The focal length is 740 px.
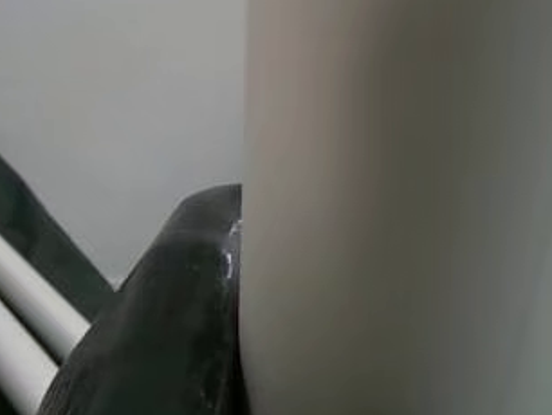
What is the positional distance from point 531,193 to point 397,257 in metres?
0.012

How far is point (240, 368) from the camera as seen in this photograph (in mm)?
64

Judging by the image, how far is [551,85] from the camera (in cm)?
5.4

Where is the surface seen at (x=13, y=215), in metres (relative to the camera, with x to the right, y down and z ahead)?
(-0.222, 0.006, 0.631)

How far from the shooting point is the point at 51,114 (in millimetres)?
811

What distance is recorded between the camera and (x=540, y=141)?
5.5cm

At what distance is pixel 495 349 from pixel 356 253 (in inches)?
0.50

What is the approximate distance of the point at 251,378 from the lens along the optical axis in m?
0.063

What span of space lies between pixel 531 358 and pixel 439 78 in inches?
0.89

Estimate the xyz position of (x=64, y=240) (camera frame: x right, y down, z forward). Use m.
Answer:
(-0.185, 0.028, 0.654)

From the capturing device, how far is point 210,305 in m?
0.064

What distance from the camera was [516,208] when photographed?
55 mm

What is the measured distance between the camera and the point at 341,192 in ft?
0.181

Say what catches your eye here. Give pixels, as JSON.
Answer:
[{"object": "leg", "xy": [482, 110]}]

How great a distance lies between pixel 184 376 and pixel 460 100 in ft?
0.098
